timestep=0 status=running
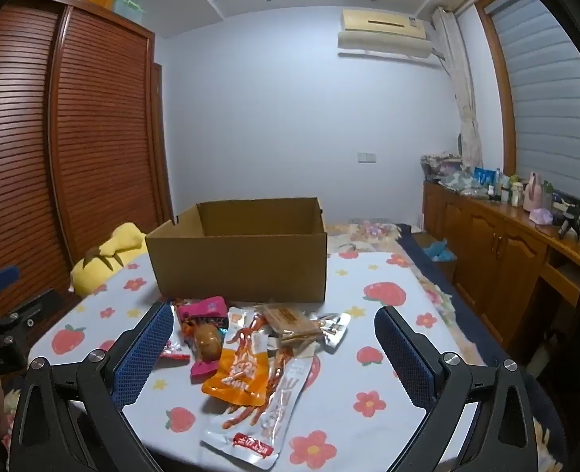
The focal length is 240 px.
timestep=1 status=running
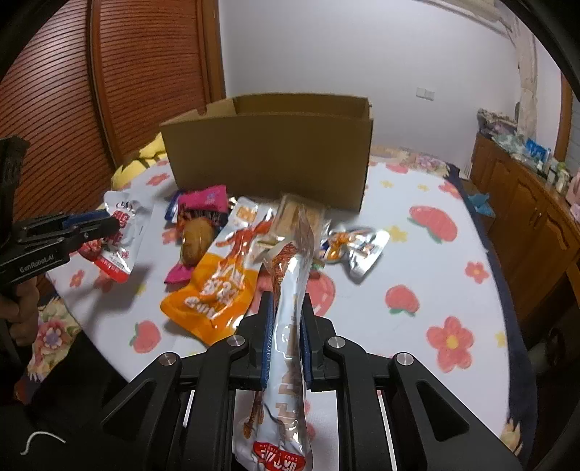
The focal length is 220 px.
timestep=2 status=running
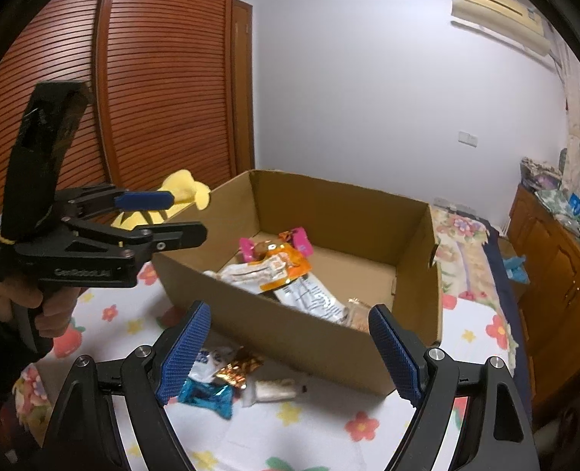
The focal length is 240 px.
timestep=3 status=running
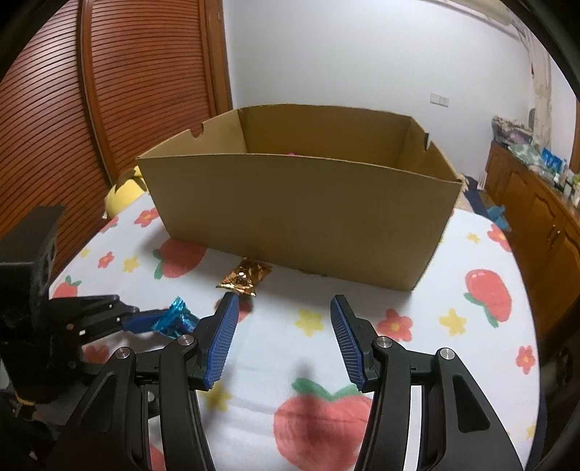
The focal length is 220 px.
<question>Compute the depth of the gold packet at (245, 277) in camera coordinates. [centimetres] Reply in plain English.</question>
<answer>From where the picture was taken, the gold packet at (245, 277) is about 18.7 centimeters away.</answer>
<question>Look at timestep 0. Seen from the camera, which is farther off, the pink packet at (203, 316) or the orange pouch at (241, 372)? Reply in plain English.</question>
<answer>For the pink packet at (203, 316) versus the orange pouch at (241, 372), the deeper object is the pink packet.</answer>
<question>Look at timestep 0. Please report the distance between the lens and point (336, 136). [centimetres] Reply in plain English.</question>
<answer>The z-distance from the camera to point (336, 136) is 189.0 centimeters.</answer>
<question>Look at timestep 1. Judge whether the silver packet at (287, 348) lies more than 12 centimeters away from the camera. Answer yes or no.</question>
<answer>no</answer>
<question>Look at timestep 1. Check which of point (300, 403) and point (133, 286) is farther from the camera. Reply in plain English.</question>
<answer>Of the pair point (300, 403) and point (133, 286), the one farther out is point (133, 286).</answer>
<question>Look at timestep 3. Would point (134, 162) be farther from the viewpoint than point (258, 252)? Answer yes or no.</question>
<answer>yes</answer>
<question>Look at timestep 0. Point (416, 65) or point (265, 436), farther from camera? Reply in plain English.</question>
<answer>Depth comparison of point (416, 65) and point (265, 436): the farther is point (416, 65).</answer>
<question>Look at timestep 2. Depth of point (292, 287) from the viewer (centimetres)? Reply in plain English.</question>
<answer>The image puts point (292, 287) at a depth of 28.9 centimeters.</answer>
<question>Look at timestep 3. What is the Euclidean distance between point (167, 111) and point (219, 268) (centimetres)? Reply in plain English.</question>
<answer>In the real scene, point (167, 111) and point (219, 268) are separated by 89.5 centimeters, point to point.</answer>
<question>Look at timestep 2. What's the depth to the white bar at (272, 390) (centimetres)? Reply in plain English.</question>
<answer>The camera sees the white bar at (272, 390) at a depth of 18.6 centimeters.</answer>
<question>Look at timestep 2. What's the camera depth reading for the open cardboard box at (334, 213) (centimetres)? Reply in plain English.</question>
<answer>Looking through the camera, the open cardboard box at (334, 213) is about 34.3 centimeters away.</answer>
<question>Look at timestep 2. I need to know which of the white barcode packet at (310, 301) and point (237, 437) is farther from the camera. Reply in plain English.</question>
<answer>Of the white barcode packet at (310, 301) and point (237, 437), the one farther from the camera is the white barcode packet at (310, 301).</answer>
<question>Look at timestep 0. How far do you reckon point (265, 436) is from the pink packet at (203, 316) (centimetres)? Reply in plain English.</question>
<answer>The direct distance between point (265, 436) and the pink packet at (203, 316) works out to 17.5 centimeters.</answer>
